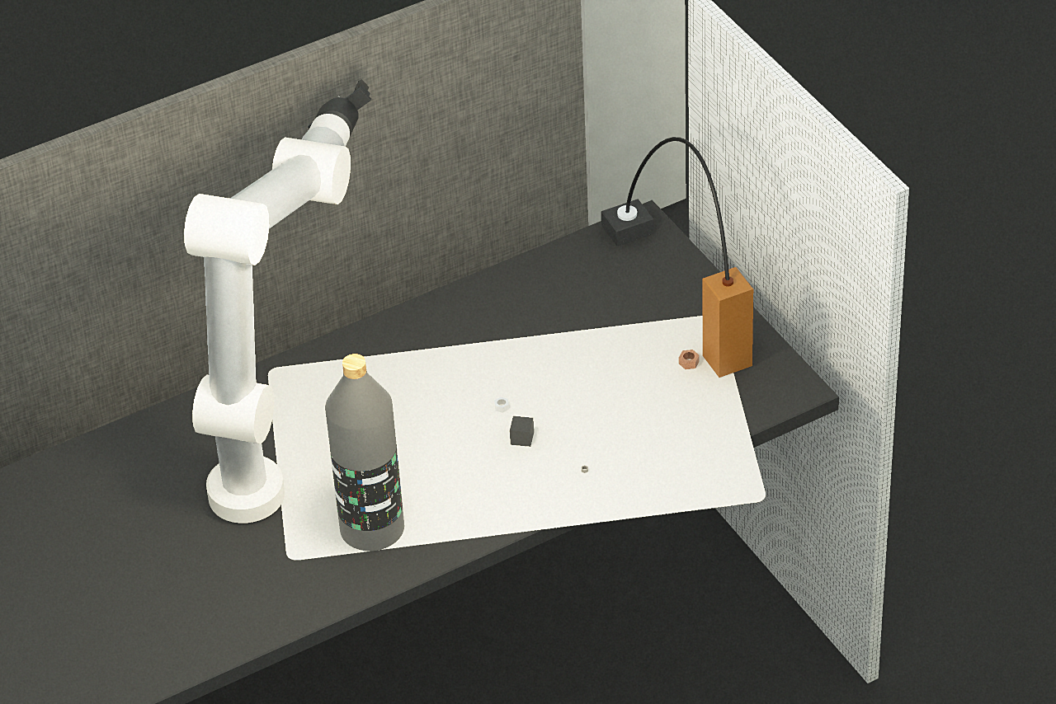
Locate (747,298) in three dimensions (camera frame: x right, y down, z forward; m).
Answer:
(0.305, -0.074, 4.185)

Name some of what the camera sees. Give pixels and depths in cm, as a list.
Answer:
- block (521,431): 416.5 cm
- nut (689,356): 429.4 cm

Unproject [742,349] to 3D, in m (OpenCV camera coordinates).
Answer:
(0.302, -0.003, 4.248)

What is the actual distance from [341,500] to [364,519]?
1.54 inches

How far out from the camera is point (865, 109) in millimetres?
5727

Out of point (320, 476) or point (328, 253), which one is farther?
point (328, 253)

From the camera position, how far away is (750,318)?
13.824 ft

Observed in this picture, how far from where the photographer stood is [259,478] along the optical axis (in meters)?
4.083

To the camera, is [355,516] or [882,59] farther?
[882,59]

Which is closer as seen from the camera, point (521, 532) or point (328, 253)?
point (521, 532)

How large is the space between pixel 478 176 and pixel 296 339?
1.237 ft

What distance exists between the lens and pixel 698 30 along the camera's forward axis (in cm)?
436.0

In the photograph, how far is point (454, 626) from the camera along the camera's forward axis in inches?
189.99

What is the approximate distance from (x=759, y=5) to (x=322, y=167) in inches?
82.26

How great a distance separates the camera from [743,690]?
470.6 cm

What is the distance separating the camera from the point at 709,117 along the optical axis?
4437 mm

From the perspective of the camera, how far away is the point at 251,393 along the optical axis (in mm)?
3982

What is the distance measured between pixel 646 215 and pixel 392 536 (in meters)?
0.718
